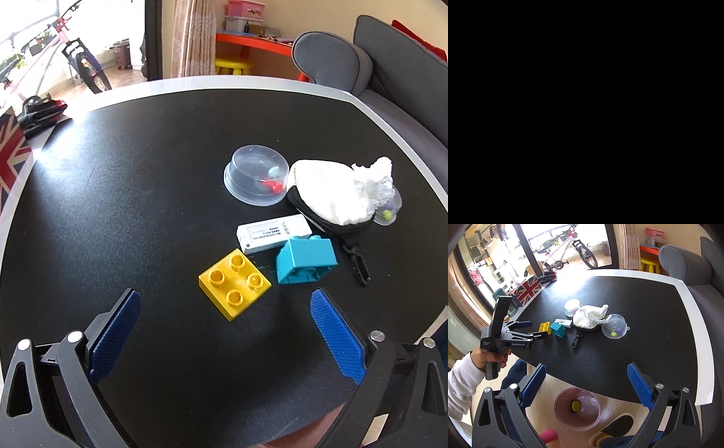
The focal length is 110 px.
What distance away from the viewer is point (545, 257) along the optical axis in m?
1.202

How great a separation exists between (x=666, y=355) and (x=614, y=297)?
0.754 ft

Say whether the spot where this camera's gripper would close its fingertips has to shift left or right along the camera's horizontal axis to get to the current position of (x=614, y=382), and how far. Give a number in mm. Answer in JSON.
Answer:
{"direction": "right", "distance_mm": 51}

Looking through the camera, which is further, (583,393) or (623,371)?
(583,393)

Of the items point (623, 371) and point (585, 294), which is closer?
point (623, 371)

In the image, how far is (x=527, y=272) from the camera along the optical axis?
1274 millimetres

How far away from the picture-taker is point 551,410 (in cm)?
54.3

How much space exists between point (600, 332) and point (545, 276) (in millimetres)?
516

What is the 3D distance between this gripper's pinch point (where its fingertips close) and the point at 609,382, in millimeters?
84

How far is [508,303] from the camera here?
15.5 centimetres

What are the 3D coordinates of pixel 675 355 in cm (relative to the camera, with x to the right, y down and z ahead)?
(19.6, 4.4, 16.6)

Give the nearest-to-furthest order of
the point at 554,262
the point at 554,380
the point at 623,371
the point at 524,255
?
the point at 623,371, the point at 554,380, the point at 554,262, the point at 524,255

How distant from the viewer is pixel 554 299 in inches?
15.67

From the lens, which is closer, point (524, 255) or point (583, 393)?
point (583, 393)

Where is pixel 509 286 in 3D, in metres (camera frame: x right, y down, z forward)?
(-2.059, -1.317, 2.084)

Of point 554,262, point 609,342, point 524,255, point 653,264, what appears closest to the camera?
point 609,342

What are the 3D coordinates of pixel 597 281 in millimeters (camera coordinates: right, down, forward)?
(48, -230, 404)

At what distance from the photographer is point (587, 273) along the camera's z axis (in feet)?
1.591

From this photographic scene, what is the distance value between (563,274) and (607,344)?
539 millimetres

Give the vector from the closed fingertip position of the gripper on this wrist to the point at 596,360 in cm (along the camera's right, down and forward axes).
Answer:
(2.0, 1.5, 8.3)

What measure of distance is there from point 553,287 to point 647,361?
0.510m

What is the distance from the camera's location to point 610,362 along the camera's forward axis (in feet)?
0.663

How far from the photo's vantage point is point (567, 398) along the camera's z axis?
45.9cm

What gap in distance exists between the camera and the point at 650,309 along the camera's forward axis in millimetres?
253

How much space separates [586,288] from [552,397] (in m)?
0.672

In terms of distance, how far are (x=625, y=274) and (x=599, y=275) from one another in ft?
0.393

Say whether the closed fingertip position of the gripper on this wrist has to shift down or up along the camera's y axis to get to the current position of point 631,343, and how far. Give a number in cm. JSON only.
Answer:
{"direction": "up", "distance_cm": 2.1}
